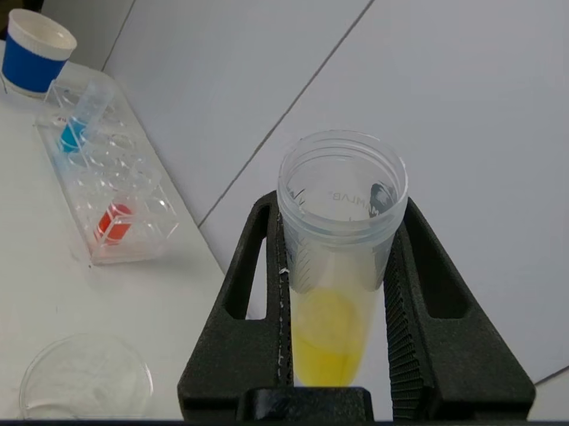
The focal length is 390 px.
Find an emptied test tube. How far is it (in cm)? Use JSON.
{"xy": [96, 98], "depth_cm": 45.5}
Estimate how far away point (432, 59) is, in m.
0.391
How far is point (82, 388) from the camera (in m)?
0.305
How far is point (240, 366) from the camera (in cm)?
7.2
